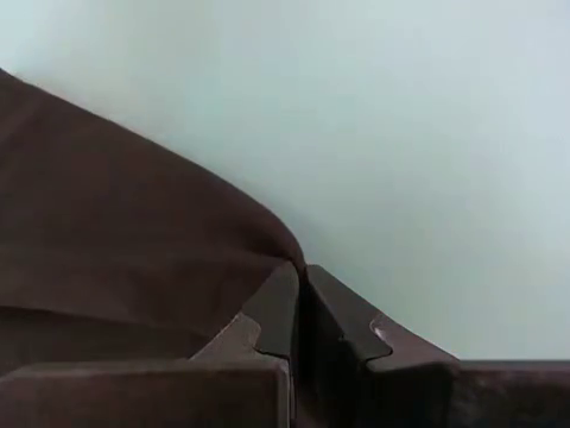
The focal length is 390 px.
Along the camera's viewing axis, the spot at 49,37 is 19.9cm out.
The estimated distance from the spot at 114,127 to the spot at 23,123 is 4.4cm.
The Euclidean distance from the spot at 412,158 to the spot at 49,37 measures 19.8cm.
